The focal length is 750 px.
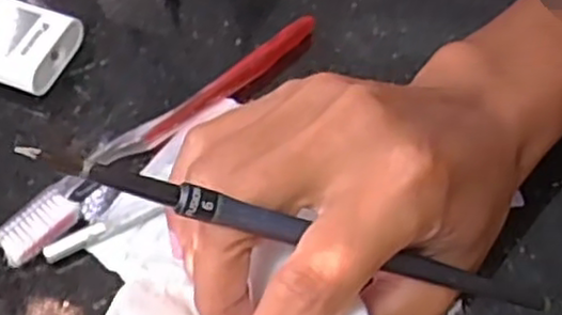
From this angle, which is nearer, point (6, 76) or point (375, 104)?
point (375, 104)

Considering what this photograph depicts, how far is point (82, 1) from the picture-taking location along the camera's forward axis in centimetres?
41.8

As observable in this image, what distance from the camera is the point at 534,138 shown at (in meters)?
0.276

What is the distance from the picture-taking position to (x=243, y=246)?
20.7cm

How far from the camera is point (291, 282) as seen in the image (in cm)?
19.3

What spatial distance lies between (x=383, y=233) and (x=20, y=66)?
24.7 cm

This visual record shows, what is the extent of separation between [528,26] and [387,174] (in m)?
0.135

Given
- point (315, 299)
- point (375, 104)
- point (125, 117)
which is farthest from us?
point (125, 117)

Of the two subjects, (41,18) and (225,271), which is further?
(41,18)

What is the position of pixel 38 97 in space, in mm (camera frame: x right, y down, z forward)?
(-124, -31, 384)

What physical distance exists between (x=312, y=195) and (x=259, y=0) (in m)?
0.226

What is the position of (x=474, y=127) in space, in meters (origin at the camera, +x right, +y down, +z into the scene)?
(0.064, -0.010, 0.246)

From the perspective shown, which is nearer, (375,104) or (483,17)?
(375,104)

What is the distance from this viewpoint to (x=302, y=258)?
0.644 ft

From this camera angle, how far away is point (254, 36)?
1.318 feet

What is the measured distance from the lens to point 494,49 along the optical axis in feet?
0.953

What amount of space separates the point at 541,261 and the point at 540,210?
26 mm

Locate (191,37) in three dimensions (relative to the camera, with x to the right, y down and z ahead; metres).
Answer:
(-0.048, -0.064, 0.403)

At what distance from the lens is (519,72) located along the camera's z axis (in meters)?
0.285

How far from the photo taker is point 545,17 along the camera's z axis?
0.311m

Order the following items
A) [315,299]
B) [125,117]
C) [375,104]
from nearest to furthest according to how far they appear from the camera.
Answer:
[315,299] → [375,104] → [125,117]

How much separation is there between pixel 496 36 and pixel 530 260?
0.320 ft

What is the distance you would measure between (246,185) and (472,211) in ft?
0.228
